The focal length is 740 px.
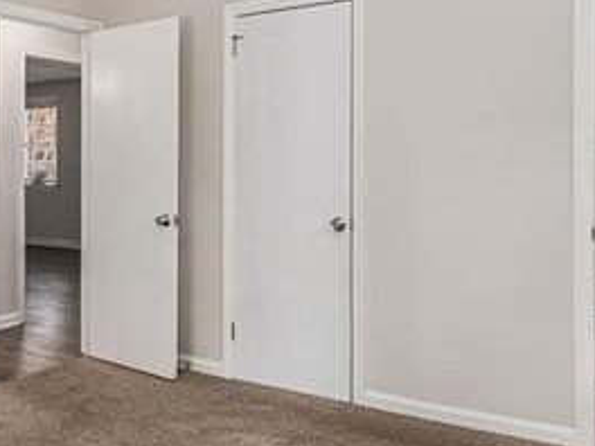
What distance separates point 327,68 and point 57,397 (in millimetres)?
2166

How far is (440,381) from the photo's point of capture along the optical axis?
3519 millimetres

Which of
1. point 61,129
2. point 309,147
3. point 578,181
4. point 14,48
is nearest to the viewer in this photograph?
point 578,181

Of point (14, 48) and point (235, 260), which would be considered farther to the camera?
point (14, 48)

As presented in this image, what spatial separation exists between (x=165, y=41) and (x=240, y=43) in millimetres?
420

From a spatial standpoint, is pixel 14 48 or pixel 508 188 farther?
pixel 14 48

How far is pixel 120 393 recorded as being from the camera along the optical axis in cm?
382

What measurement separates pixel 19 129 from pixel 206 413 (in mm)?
2986

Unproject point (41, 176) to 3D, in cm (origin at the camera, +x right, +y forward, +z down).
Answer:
(-362, 1006, -66)

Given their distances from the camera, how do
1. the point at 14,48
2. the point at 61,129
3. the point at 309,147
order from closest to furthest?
1. the point at 309,147
2. the point at 14,48
3. the point at 61,129

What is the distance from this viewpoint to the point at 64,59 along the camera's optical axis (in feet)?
19.0

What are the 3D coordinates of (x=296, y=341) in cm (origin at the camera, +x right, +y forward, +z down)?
(-2, 395, 62)

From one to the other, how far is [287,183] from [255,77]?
0.61 metres

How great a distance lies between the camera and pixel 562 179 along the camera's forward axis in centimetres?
319

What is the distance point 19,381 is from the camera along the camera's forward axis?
3943mm

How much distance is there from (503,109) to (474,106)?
0.13 meters

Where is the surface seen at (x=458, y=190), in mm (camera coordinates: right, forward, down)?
(717, 3417, -156)

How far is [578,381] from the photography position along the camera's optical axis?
321 cm

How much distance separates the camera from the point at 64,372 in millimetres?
4127

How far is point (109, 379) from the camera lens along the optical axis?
4046 millimetres

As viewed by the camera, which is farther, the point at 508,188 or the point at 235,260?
the point at 235,260

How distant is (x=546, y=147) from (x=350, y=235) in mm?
1017

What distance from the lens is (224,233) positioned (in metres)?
4.13
